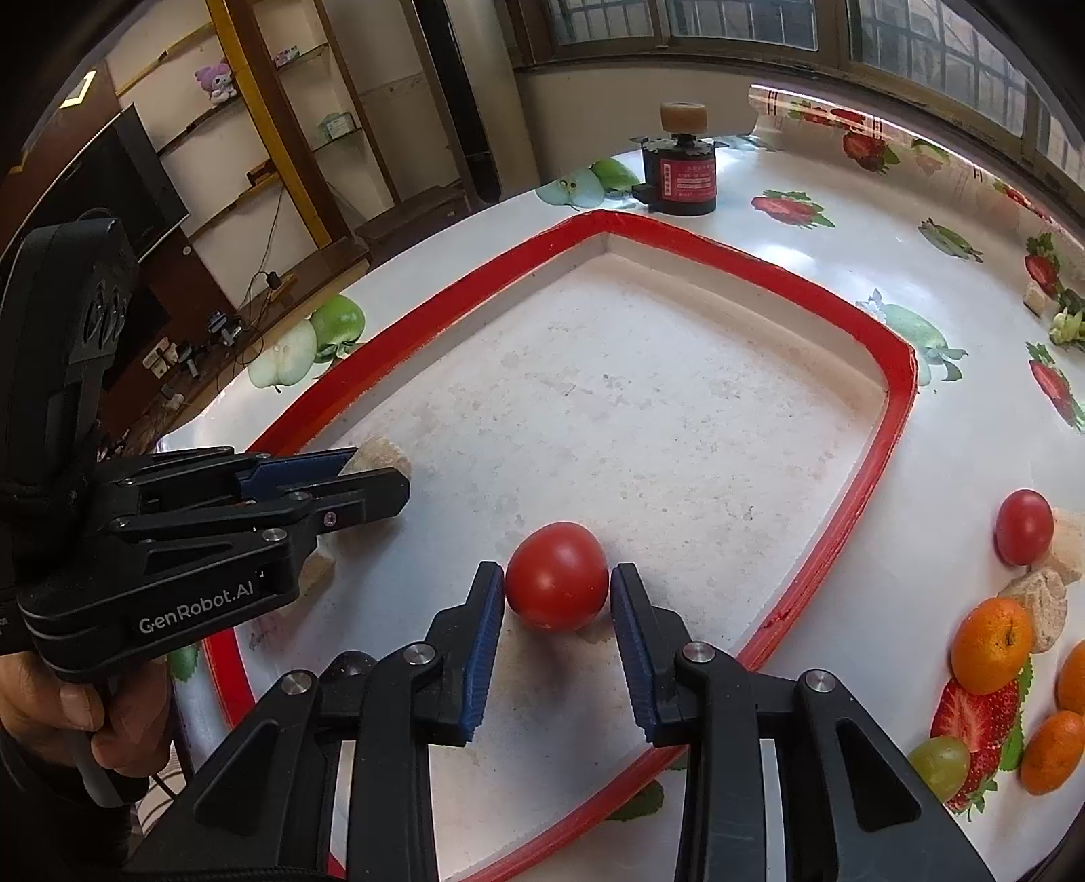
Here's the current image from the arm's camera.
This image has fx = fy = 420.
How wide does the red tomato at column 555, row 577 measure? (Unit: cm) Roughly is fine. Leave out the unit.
3
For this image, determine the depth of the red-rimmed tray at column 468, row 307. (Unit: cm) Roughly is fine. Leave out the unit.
21
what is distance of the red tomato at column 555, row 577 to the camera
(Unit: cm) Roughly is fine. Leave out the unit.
11
